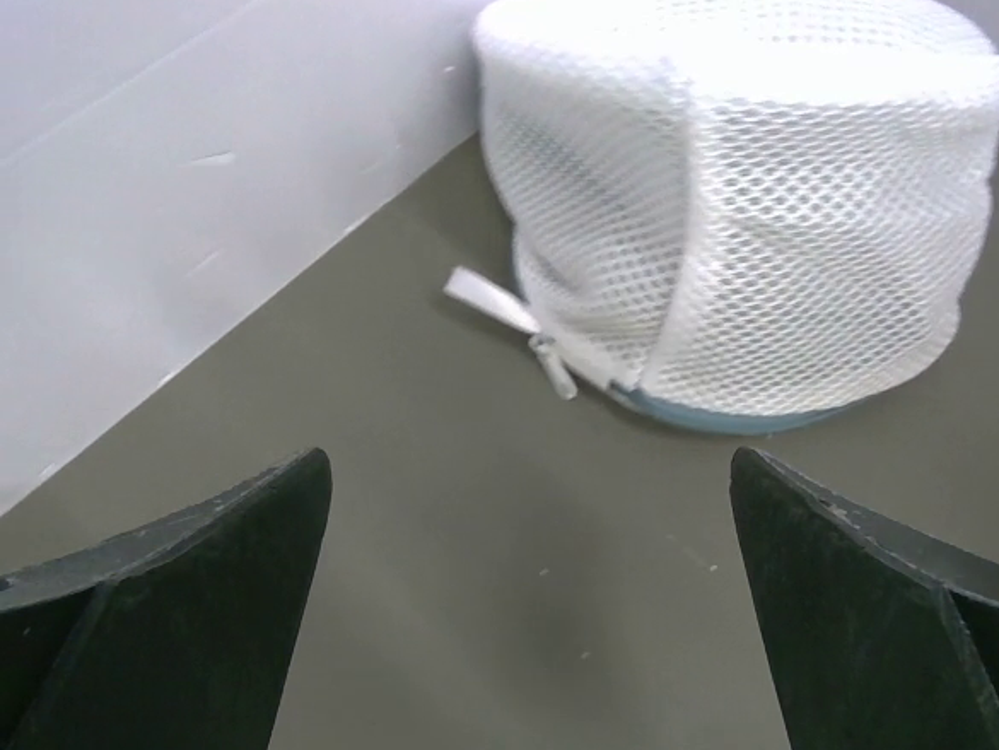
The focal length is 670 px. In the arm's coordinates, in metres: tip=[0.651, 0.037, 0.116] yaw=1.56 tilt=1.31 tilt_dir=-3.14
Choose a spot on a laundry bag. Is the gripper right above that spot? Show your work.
Laundry bag: at (741, 149)
Going straight down, the gripper lands at: (545, 538)
Error right in the picture ≈ 0.053 m
Error up in the picture ≈ 0.077 m
Picture right, in the arm's axes = (cos(yaw), sin(yaw)) = (cos(1.56), sin(1.56)) = (0.011, 1.000)
Picture up, in the arm's axes = (-sin(yaw), cos(yaw)) = (-1.000, 0.011)
Move = error right × picture right + error up × picture up = 0.053 × (0.011, 1.000) + 0.077 × (-1.000, 0.011) = (-0.076, 0.054) m
Goal = tip + move = (0.651, 0.037) + (-0.076, 0.054) = (0.575, 0.091) m
Length of the move = √((-0.076)² + 0.054²) = 0.093 m
Lined up (within 0.02 m)? 0.093 ≥ 0.02, so no
